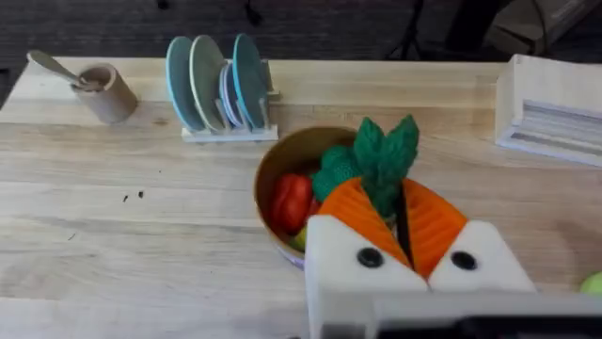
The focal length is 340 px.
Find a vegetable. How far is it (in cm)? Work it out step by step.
Location: (293, 194)
Endpoints: (285, 231), (297, 174)
Span in pixels = √((297 - 285)² + (231 - 174)²) = 58 px
Actual span ≈ 6.1 cm
Depth = focal length · actual span / span in pixels = 340 · 6.1 / 58 = 35.8 cm
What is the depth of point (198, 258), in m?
0.389
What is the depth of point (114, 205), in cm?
42.6
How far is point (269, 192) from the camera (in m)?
0.360
